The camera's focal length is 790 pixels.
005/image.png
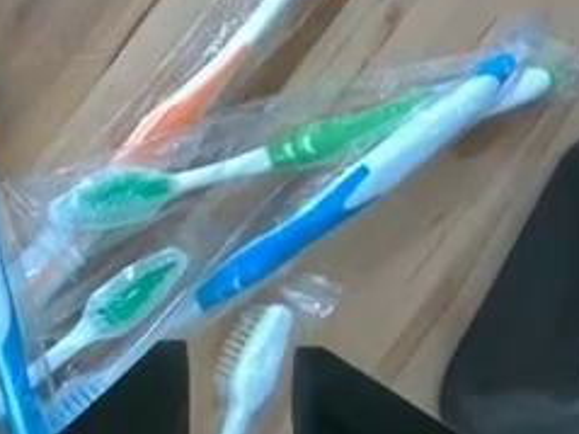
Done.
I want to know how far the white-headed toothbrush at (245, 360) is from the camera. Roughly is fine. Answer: 23 cm.
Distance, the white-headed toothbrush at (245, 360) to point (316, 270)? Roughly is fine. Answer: roughly 4 cm
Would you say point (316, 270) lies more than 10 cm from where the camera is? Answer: yes
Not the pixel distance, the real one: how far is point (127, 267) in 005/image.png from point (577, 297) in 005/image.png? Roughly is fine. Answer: 14 cm or so.
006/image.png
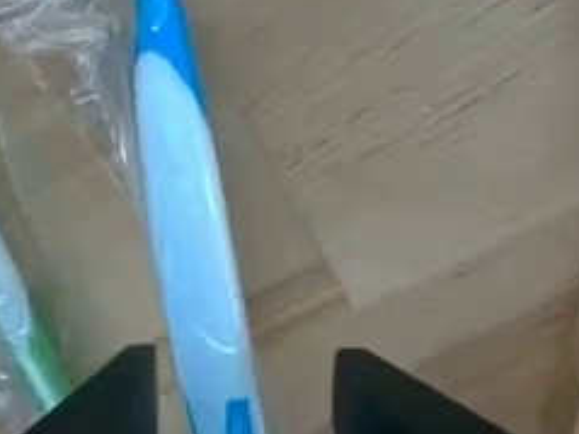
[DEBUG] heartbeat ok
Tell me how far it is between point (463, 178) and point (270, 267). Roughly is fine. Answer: Straight line: 3 cm.
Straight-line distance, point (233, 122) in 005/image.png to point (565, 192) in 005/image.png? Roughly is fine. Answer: Around 13 cm.
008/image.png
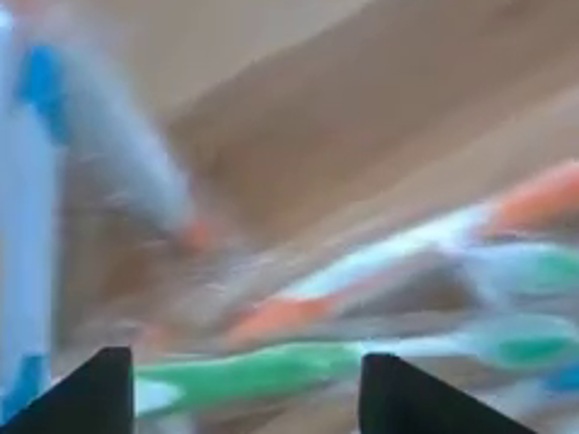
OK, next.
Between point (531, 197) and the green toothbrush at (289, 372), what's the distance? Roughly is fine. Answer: Just about 8 cm.
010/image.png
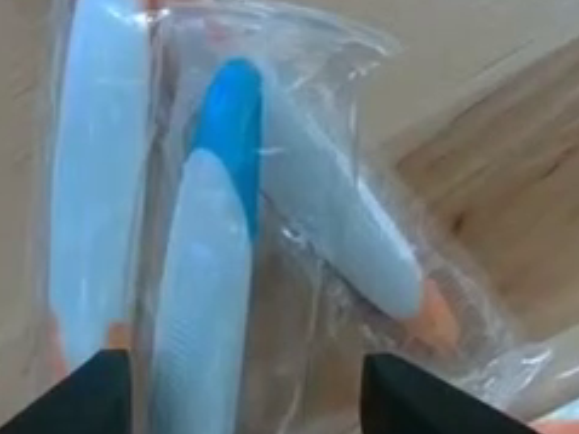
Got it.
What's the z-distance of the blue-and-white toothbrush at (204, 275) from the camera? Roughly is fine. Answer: It's roughly 11 cm from the lens.
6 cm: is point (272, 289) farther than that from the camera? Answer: yes
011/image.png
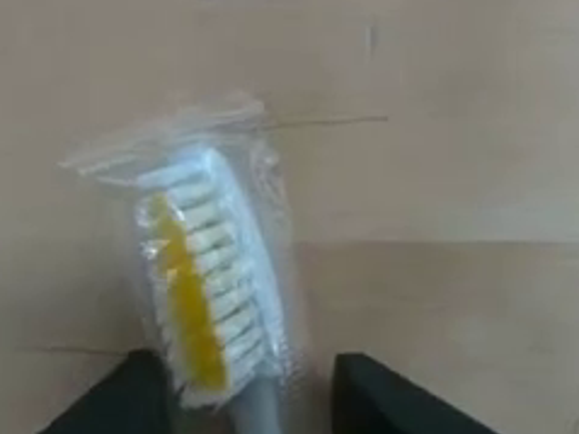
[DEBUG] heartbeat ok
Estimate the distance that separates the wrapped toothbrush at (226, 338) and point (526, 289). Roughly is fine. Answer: Somewhere around 4 cm.
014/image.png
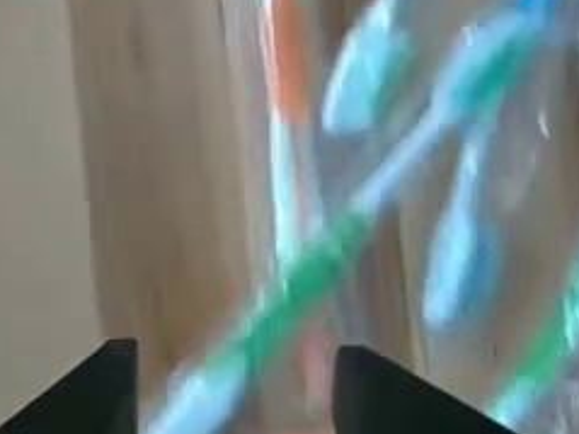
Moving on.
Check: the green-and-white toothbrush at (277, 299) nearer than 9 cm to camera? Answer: no
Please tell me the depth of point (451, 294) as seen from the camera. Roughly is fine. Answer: Somewhere near 23 cm.
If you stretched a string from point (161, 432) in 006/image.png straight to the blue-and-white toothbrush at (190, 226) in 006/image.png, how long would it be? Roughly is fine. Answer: Estimated: 5 cm.
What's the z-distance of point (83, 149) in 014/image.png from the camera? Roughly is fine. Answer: Approximately 22 cm.
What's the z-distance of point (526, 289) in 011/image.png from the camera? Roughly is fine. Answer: 11 cm or so.
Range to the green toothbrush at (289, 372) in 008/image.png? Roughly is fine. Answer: That's 20 cm.
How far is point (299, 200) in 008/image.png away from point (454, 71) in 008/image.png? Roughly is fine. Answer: Around 5 cm, point to point.
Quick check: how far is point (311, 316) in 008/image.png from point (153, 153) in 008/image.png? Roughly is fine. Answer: Close to 6 cm.
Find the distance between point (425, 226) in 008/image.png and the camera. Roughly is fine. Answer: Approximately 22 cm.
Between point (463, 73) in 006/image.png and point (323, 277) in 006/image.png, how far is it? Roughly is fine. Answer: About 4 cm, straight-line.
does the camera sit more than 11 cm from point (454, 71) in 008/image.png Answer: yes
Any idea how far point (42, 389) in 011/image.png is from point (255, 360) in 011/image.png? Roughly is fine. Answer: Estimated: 3 cm.
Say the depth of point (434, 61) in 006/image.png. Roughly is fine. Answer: 12 cm, roughly.
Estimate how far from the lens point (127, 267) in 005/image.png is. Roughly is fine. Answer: That's 20 cm.
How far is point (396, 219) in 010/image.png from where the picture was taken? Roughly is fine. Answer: It's roughly 13 cm from the lens.
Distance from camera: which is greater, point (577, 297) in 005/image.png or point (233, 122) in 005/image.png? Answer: Point (577, 297) in 005/image.png.
